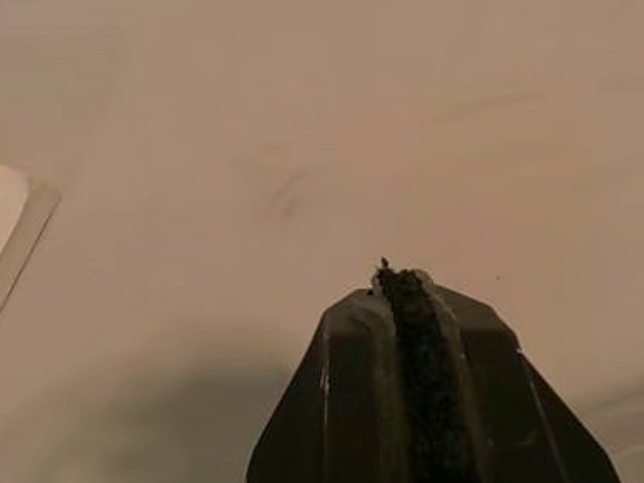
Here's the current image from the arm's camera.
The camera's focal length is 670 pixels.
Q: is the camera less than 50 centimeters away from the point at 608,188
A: Yes
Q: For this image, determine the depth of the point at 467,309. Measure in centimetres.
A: 8 centimeters
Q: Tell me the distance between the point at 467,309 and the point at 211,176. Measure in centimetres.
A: 20 centimeters
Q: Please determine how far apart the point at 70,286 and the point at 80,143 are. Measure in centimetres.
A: 6 centimeters
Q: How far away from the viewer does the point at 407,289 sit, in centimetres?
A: 9 centimeters
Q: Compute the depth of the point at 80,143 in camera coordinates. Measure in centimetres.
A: 28 centimeters
